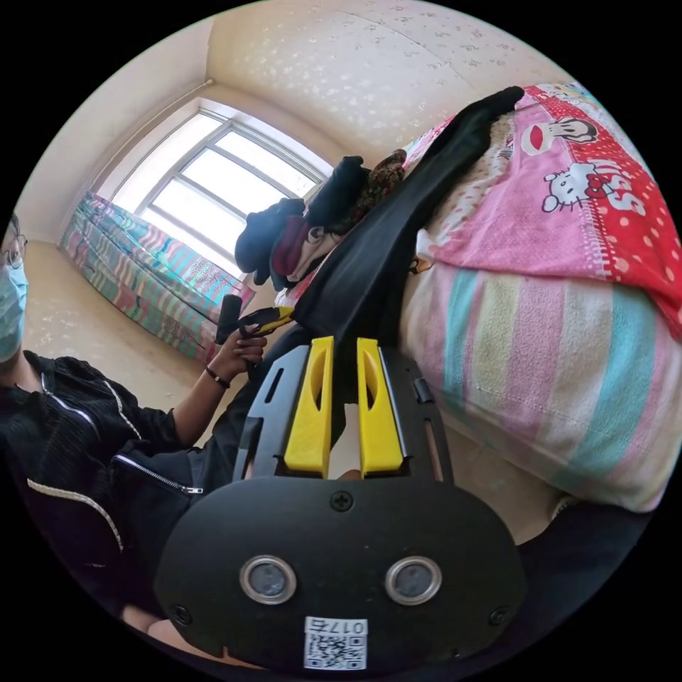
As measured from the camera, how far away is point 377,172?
429 millimetres

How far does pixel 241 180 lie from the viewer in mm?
1275

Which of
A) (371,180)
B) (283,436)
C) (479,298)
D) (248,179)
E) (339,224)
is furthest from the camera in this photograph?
(248,179)

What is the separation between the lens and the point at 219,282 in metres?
1.195

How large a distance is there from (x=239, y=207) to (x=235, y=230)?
0.217 m

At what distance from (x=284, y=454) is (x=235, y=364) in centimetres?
36.3

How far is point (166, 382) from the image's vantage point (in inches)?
34.58

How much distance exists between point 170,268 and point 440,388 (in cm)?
162.2

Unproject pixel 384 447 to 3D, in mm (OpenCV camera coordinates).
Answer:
(15, 34, 64)

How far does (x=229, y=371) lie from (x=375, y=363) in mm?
368

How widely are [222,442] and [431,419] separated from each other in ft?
1.191

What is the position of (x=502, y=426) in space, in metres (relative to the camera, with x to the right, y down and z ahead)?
(0.096, 0.046, 0.090)

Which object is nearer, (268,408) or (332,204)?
(268,408)

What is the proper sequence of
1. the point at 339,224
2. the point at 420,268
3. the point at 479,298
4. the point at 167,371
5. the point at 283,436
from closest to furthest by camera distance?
the point at 283,436, the point at 479,298, the point at 420,268, the point at 339,224, the point at 167,371

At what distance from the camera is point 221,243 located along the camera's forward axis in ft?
4.481

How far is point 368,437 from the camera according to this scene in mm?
67

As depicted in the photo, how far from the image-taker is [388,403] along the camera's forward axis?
8.0cm

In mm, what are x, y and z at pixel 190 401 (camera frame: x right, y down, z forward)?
(-331, 115, 355)

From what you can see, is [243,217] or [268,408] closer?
[268,408]

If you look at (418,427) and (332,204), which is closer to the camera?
(418,427)

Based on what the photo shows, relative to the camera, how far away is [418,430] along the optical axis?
0.068 metres

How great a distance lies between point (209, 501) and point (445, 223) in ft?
0.801

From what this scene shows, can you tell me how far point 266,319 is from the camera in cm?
37.1
